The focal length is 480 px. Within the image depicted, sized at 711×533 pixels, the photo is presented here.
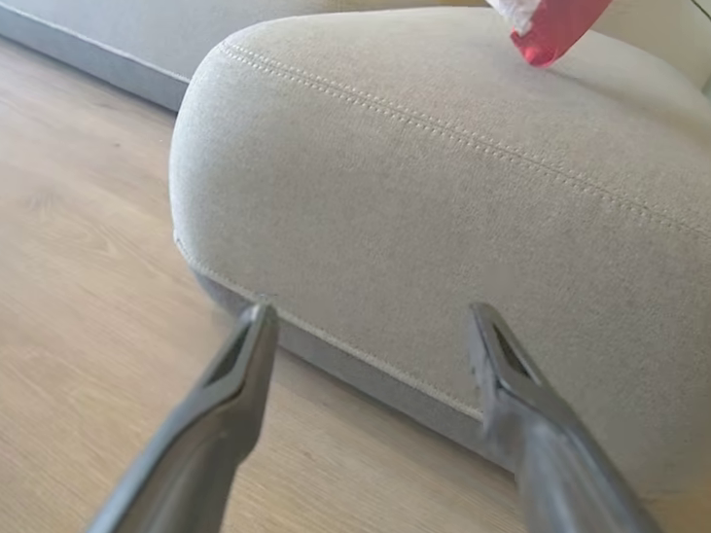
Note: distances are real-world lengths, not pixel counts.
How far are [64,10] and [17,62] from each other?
20.6 centimetres

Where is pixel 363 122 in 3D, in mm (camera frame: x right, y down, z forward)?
(6, -110, 359)

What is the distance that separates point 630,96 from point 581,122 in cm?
13.2

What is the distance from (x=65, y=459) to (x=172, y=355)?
0.466ft

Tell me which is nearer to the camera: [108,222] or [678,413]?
[678,413]

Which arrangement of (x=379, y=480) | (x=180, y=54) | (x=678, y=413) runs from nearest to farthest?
(x=678, y=413)
(x=379, y=480)
(x=180, y=54)

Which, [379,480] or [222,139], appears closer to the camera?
[222,139]

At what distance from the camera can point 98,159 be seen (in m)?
0.831

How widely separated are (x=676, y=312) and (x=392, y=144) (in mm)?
231

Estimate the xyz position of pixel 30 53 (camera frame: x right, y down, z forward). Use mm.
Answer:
(-756, -498, 1122)

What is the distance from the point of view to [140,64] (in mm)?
944

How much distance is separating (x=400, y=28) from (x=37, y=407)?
1.658ft

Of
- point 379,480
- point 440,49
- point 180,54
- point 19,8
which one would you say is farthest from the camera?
point 19,8

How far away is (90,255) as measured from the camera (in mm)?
646

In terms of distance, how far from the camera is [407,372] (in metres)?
0.429

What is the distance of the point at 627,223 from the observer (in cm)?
30.7

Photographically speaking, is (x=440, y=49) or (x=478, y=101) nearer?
(x=478, y=101)

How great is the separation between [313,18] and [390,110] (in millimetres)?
163

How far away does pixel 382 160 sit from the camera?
357 mm

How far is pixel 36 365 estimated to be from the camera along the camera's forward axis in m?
0.505

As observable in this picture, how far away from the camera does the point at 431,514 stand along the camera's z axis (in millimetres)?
458

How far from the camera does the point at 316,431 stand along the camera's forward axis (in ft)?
1.652

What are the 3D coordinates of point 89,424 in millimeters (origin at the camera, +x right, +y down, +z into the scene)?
(-252, 150, 465)
